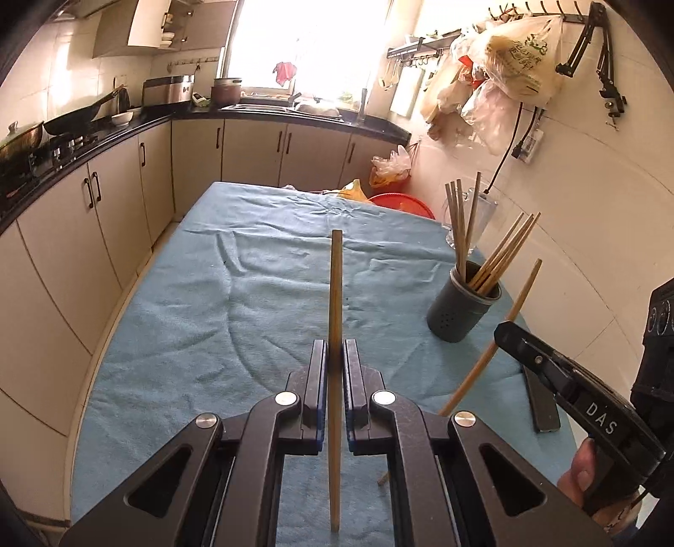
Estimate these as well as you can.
the wrinkled teal towel located at (252, 303) depth from viewpoint (cm) ... 33
camera depth of the spot at (528, 402) (cm) ... 29
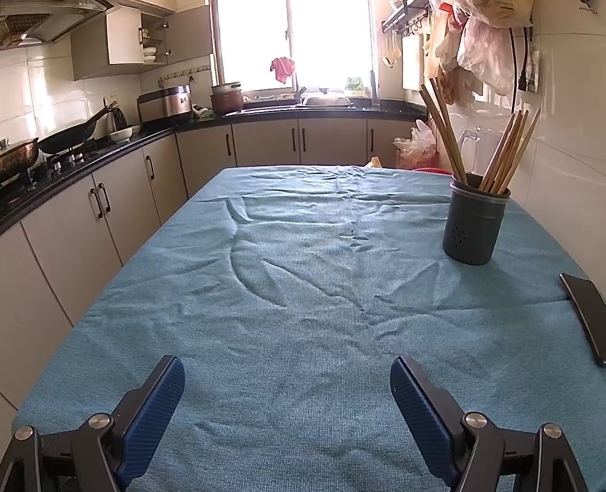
the table located at (107, 324) depth from viewpoint (cm) ... 25
camera depth of the spot at (319, 128) (cm) ... 152
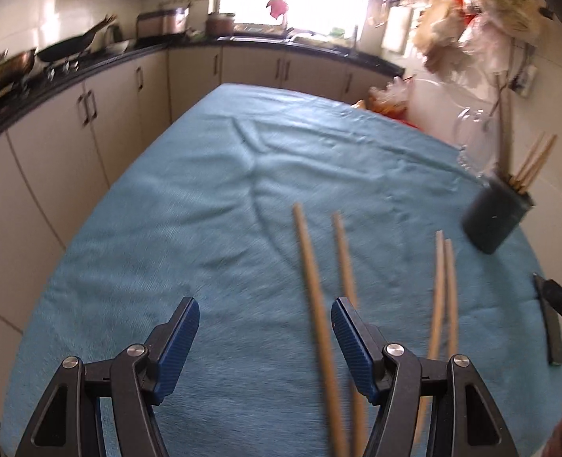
the blue-covered table located at (188, 211) depth from viewpoint (cm) ... 20
camera depth of the spot at (95, 100) (cm) ... 68
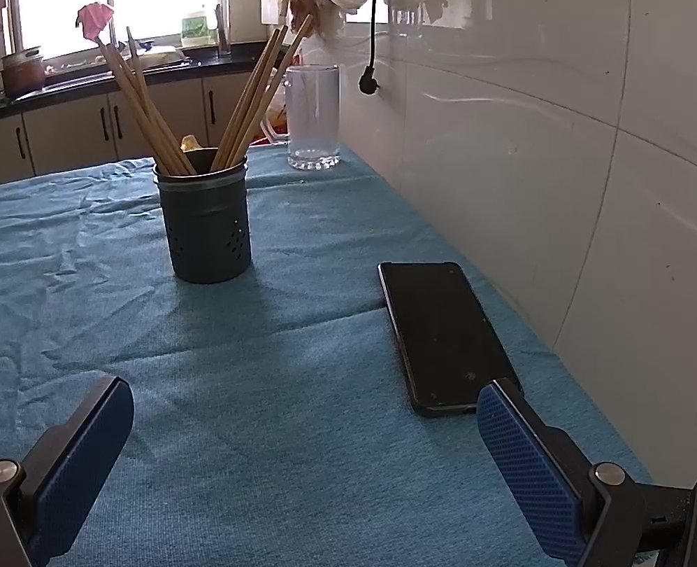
the spot at (47, 419) depth from viewpoint (cm) ... 22
camera depth of the holder located at (209, 225) (cm) ... 33
